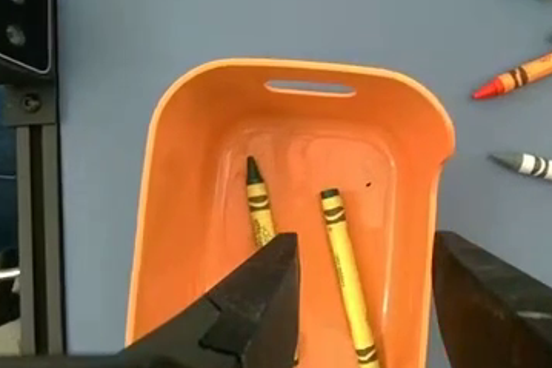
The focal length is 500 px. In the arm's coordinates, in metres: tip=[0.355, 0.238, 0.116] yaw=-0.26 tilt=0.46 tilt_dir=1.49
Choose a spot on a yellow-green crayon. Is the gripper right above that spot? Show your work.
Yellow-green crayon: pixel (332, 208)
Where the gripper would land: (369, 243)
Offset right in the image ≈ -0.016 m
Offset up in the image ≈ 0.016 m
Image right, in the arm's axes = (cos(yaw), sin(yaw)) = (cos(-0.26), sin(-0.26)) = (0.966, -0.257)
Image up, in the arm's axes = (-sin(yaw), cos(yaw)) = (0.257, 0.966)
Move = offset right · image right + offset up · image up = -0.016 · (0.966, -0.257) + 0.016 · (0.257, 0.966) = (-0.011, 0.020) m
Target = tip + move = (0.355, 0.238) + (-0.011, 0.020) = (0.344, 0.258) m
Distance to move = √((-0.011)² + 0.020²) = 0.023 m
Lined up (within 0.02 m)? 0.023 ≥ 0.02, so no
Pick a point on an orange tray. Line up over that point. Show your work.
Orange tray: pixel (360, 140)
Where the gripper would land: (369, 243)
Offset right in the image ≈ -0.004 m
Offset up in the image ≈ 0.046 m
Image right, in the arm's axes = (cos(yaw), sin(yaw)) = (cos(-0.26), sin(-0.26)) = (0.966, -0.257)
Image up, in the arm's axes = (-sin(yaw), cos(yaw)) = (0.257, 0.966)
Move = offset right · image right + offset up · image up = -0.004 · (0.966, -0.257) + 0.046 · (0.257, 0.966) = (0.008, 0.045) m
Target = tip + move = (0.355, 0.238) + (0.008, 0.045) = (0.363, 0.283) m
Distance to move = √(0.008² + 0.045²) = 0.046 m
Lined up before the move (within 0.02 m)? 0.046 ≥ 0.02, so no
